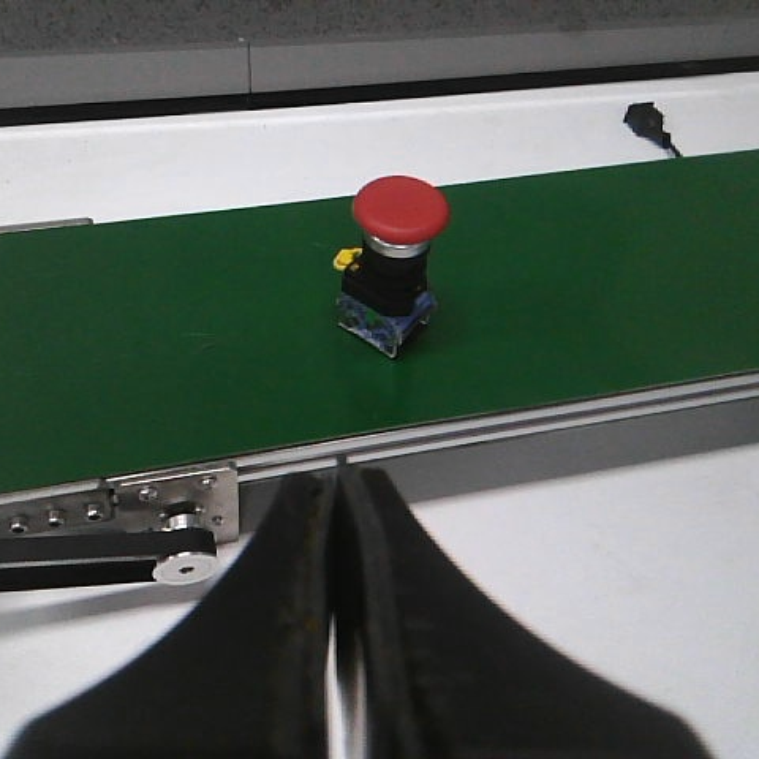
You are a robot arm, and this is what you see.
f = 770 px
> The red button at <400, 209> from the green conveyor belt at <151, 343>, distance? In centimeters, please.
approx. 13.2 centimeters
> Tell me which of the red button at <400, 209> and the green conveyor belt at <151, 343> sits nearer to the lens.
the red button
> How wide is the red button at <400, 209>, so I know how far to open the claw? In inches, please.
approx. 1.5 inches
